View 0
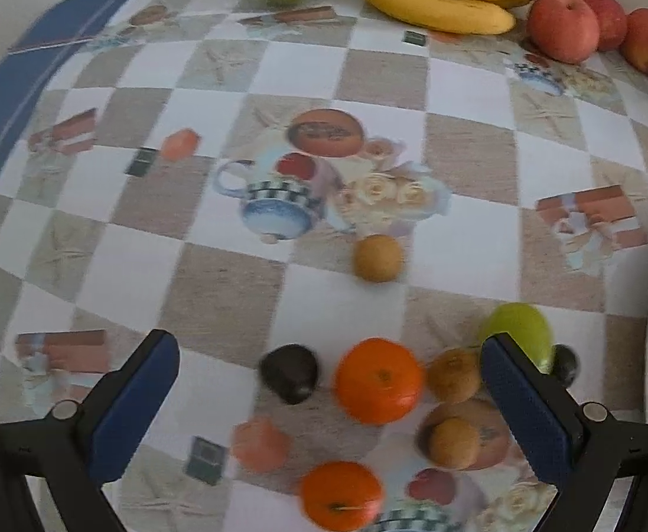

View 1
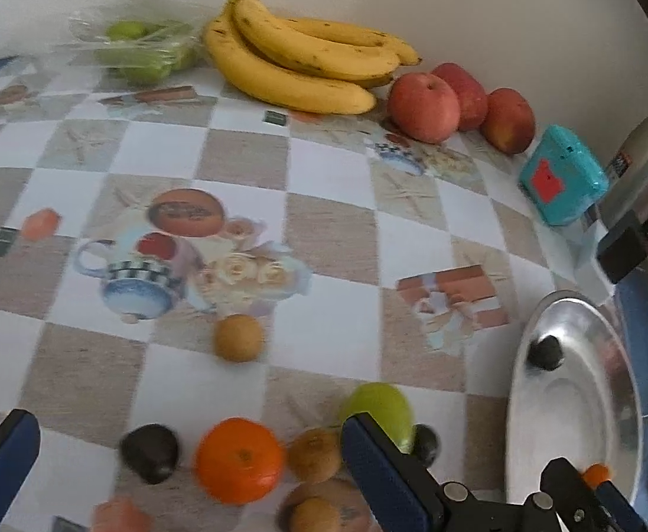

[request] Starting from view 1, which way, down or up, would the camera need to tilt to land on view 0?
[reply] Down
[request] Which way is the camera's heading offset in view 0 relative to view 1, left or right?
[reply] Left
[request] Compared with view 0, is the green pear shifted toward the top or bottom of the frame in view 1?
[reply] Bottom
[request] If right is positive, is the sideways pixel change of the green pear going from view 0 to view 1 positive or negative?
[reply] Negative
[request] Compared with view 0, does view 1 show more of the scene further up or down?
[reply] Up
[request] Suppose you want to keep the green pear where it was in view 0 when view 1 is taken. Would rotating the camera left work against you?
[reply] No
